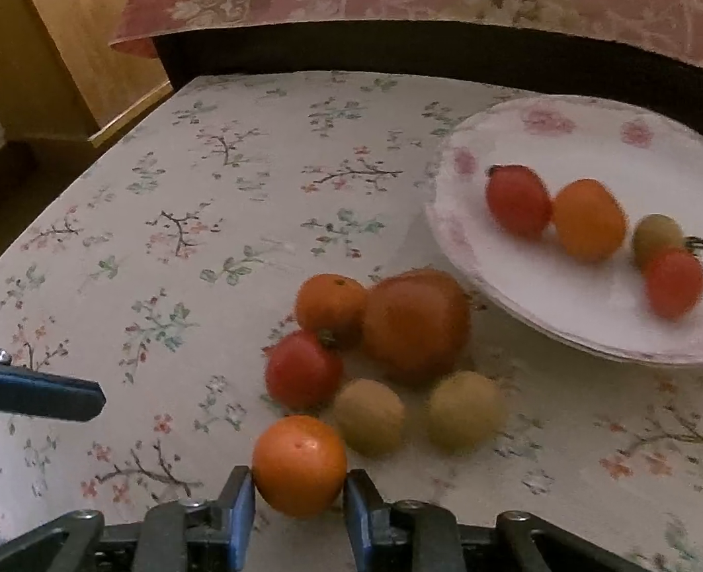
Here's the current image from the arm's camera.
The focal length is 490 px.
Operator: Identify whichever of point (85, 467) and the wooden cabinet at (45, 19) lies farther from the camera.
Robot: The wooden cabinet at (45, 19)
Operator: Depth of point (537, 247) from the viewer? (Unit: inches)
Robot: 8.8in
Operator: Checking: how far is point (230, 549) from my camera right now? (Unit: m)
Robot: 0.087m
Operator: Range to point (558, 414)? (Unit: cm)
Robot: 17.4cm
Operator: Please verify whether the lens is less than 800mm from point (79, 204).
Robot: Yes
